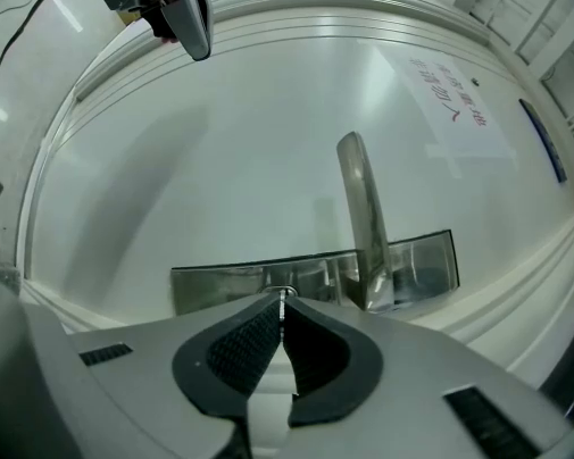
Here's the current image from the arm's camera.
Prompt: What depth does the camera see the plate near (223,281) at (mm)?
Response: around 170 millimetres

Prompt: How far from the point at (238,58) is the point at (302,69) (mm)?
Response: around 144 millimetres

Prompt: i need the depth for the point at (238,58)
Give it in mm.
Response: around 235 millimetres

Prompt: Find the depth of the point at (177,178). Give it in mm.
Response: around 202 millimetres

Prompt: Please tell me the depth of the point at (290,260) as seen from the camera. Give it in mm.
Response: around 173 millimetres

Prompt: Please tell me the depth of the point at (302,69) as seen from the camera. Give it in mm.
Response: around 214 millimetres

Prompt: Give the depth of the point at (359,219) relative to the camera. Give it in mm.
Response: around 112 millimetres

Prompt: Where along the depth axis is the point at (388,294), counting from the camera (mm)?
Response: around 102 millimetres

